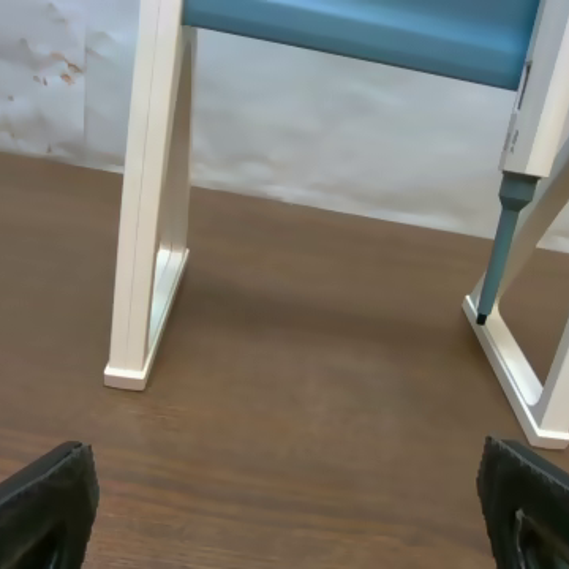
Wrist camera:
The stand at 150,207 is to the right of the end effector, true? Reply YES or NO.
NO.

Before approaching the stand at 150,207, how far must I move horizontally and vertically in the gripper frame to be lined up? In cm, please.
8.3 centimetres to the left, 2.3 centimetres down.

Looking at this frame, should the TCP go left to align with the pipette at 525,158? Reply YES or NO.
NO.

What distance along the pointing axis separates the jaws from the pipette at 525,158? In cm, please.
20.3 centimetres.

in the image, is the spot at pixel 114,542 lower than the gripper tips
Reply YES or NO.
YES.

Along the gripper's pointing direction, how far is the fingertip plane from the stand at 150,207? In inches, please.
8.3 inches.

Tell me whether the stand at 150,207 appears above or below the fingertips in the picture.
Above.

